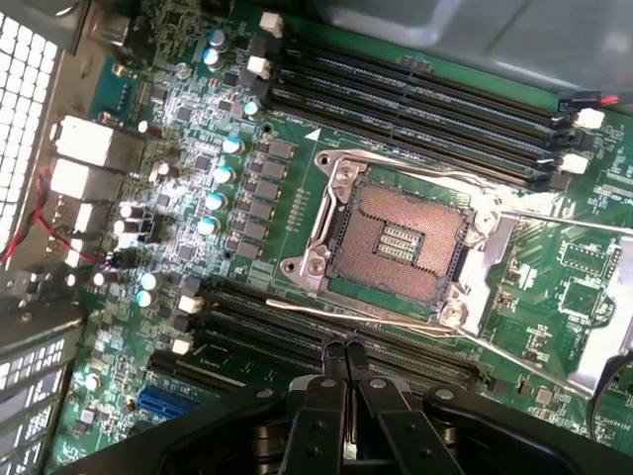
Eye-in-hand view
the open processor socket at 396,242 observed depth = 19.1 cm
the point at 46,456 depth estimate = 21.1 cm
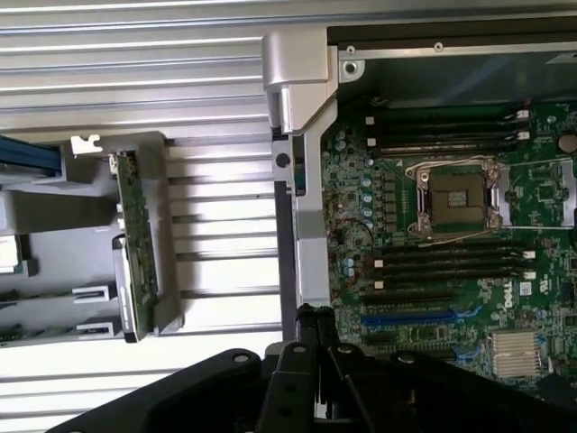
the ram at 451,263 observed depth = 35.2 cm
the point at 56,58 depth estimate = 36.4 cm
